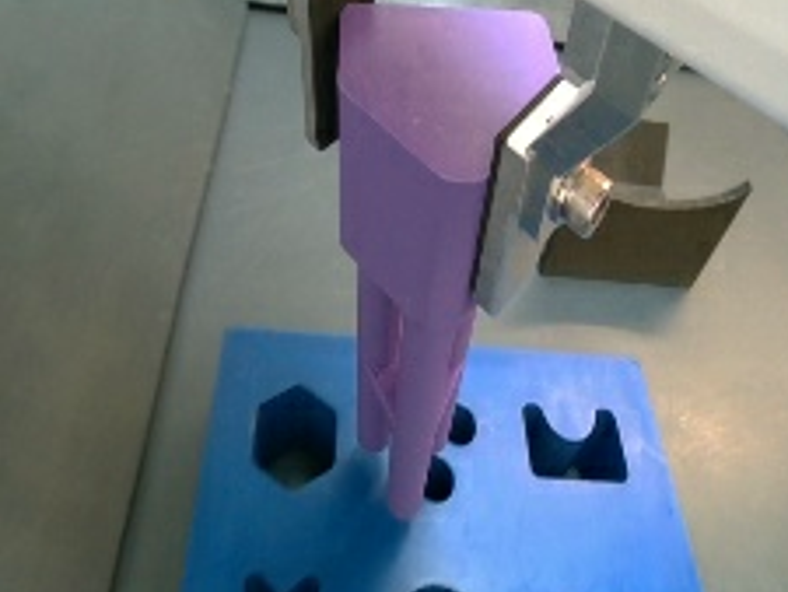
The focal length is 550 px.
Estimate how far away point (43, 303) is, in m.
0.269
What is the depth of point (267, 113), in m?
0.455
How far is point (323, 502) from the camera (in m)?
0.248
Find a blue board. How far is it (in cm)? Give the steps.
Pixel: (548, 551)
Endpoints: (194, 537), (684, 537)
Span in the image = 684 - 194 = 490 px
True span ≈ 22.4 cm
Depth = focal length × true span / span in the image = 550 × 22.4 / 490 = 25.1 cm
